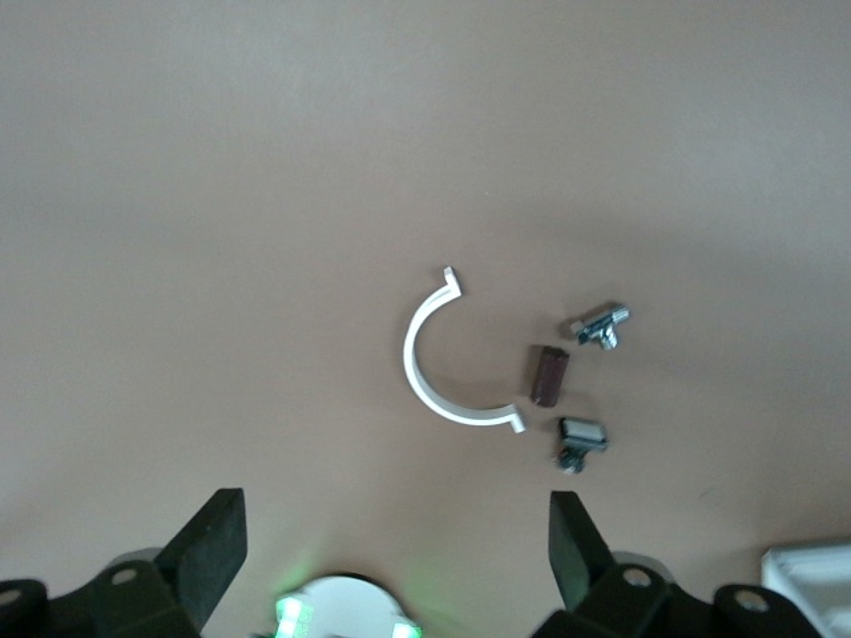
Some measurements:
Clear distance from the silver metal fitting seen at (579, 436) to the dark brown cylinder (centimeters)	3
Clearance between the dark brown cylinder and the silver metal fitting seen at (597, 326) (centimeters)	2
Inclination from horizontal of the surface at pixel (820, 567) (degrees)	29
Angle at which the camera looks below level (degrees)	70
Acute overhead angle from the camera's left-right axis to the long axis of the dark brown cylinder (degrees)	82
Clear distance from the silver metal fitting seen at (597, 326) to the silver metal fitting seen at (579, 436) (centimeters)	9
